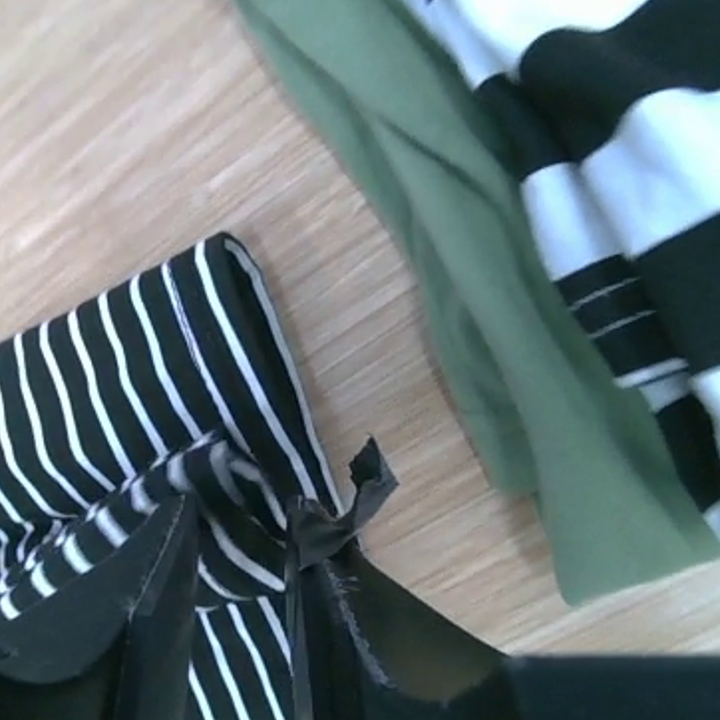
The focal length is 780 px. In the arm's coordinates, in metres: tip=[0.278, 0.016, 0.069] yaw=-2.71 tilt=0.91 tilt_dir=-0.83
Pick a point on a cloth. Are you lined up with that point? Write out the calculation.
Cloth: at (695, 120)
Going straight down, the gripper lands at: (320, 495)
Error right in the image ~ 0.074 m
Error up in the image ~ 0.063 m
Image right, in the arm's axes = (cos(yaw), sin(yaw)) = (cos(-2.71), sin(-2.71)) = (-0.908, -0.418)
Image up, in the arm's axes = (-sin(yaw), cos(yaw)) = (0.418, -0.908)
Move = error right * image right + error up * image up = 0.074 * (-0.908, -0.418) + 0.063 * (0.418, -0.908) = (-0.041, -0.088) m
Goal = tip + move = (0.278, 0.016) + (-0.041, -0.088) = (0.237, -0.072) m
Distance to move = sqrt((-0.041)**2 + (-0.088)**2) = 0.097 m
Lined up (within 0.02 m)? 0.097 >= 0.02, so no
